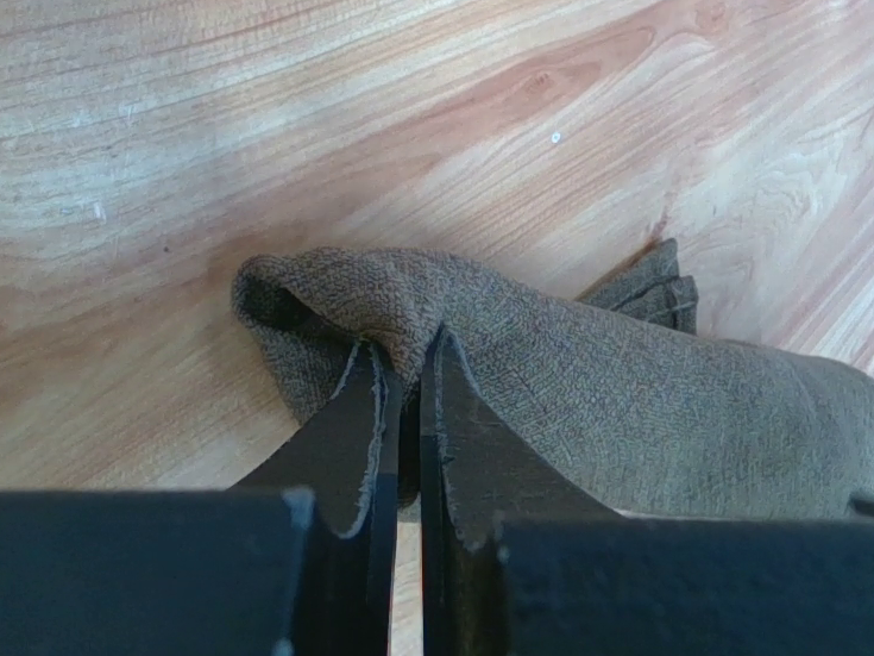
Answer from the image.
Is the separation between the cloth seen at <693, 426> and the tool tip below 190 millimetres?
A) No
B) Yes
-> B)
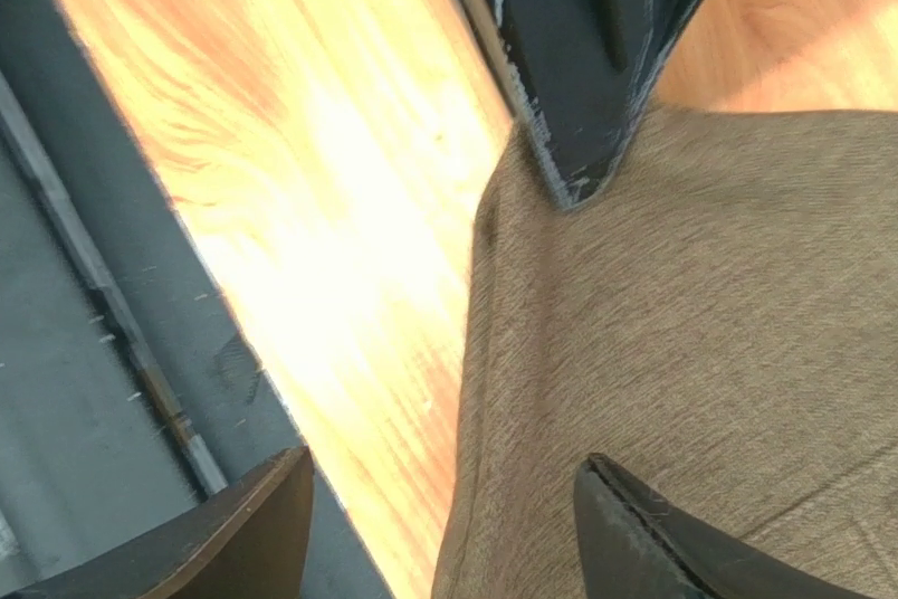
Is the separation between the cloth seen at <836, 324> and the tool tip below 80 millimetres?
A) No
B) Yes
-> A)
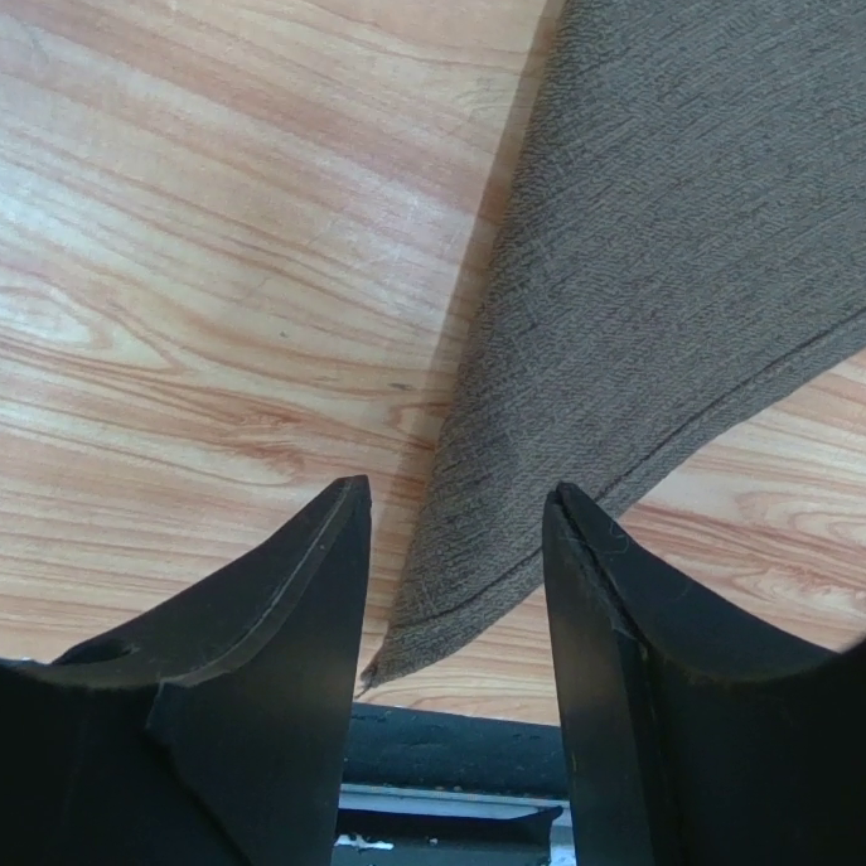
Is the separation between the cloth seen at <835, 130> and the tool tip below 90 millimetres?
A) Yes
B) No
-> B)
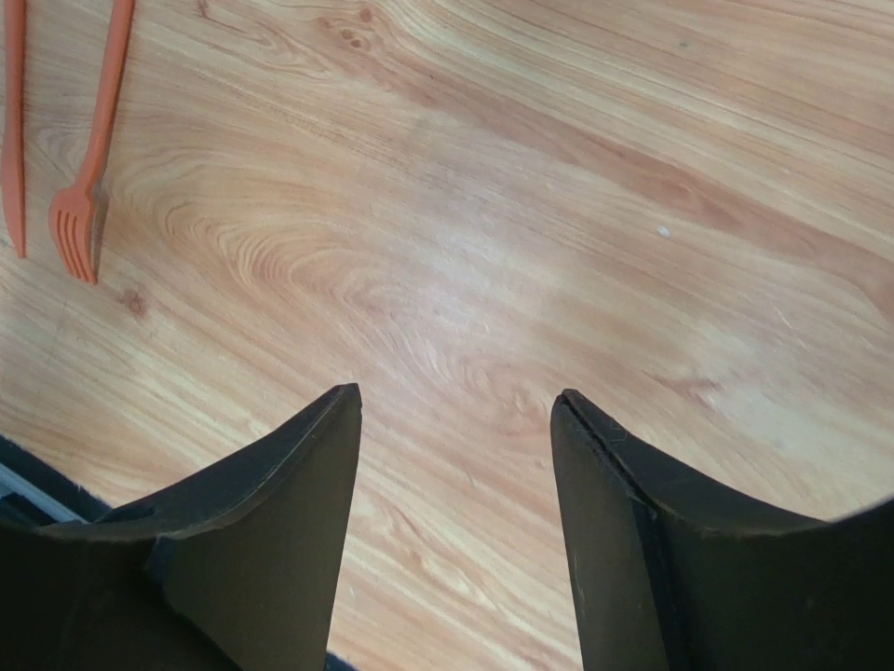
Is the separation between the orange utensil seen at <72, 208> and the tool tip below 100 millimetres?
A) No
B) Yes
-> A)
